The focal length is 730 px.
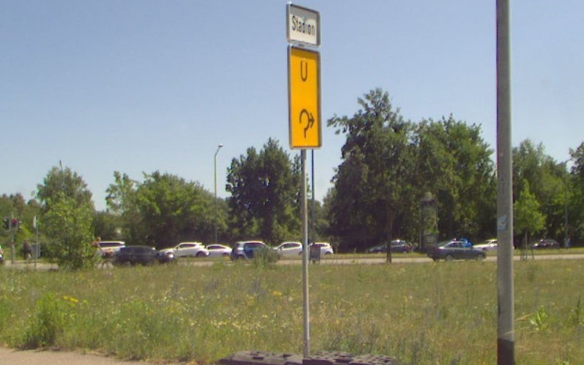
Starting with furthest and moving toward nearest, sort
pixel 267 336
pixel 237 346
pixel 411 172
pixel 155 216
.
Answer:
pixel 155 216 > pixel 411 172 > pixel 267 336 > pixel 237 346

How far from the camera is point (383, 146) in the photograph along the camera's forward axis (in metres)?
45.5

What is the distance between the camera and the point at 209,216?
240ft

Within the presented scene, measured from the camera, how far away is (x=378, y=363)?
6.53 m

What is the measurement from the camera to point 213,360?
26.9 feet

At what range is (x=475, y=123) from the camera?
76.8 m

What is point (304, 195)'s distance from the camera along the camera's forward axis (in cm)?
7141

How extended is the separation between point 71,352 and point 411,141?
1567 inches

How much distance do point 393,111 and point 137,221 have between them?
34.2m

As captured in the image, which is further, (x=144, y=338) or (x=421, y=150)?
(x=421, y=150)

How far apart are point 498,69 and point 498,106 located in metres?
0.31

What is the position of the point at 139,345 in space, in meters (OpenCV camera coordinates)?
(-1.88, 1.92, 8.75)

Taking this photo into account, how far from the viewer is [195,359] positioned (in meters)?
8.29

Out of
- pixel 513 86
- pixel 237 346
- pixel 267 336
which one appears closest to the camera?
pixel 513 86

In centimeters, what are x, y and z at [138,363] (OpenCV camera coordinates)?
(-182, 205, 841)

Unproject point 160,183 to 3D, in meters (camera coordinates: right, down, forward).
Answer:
(-12.25, 0.11, 67.06)

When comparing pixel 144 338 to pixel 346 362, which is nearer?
pixel 346 362

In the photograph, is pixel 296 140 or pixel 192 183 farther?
pixel 192 183

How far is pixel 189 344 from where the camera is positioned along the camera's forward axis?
8688 millimetres

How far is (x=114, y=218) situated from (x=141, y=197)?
7.88 meters

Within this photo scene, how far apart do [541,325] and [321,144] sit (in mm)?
5508

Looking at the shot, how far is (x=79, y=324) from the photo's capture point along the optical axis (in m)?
10.2

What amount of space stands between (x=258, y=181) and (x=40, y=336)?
58744 millimetres
